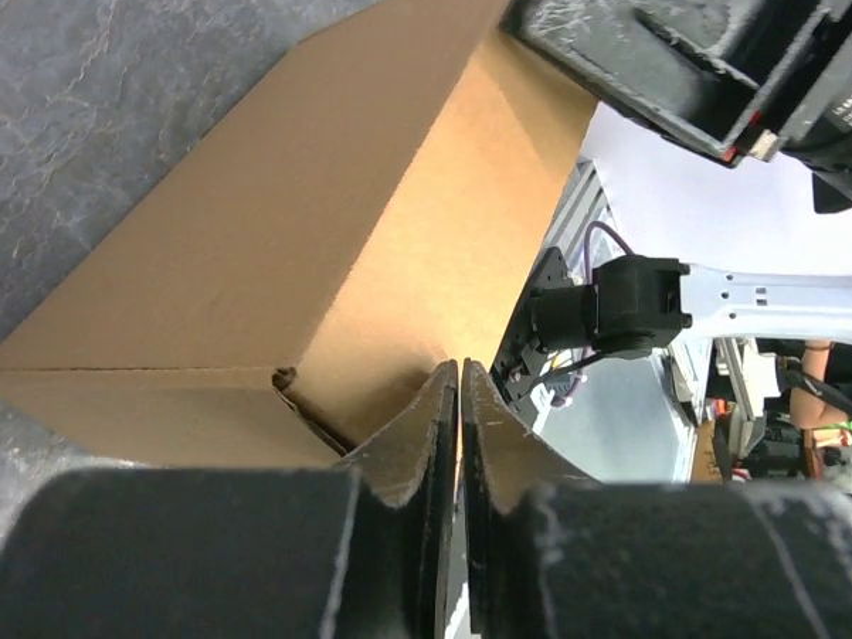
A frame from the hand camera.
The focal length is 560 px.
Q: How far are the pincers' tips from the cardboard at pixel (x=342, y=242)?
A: 4.5 centimeters
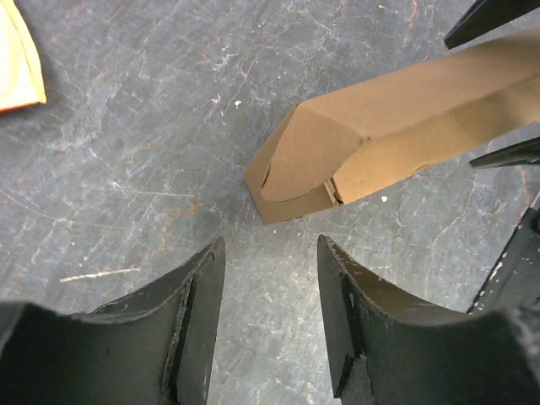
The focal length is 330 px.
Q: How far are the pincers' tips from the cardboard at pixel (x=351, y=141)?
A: 6.0 centimeters
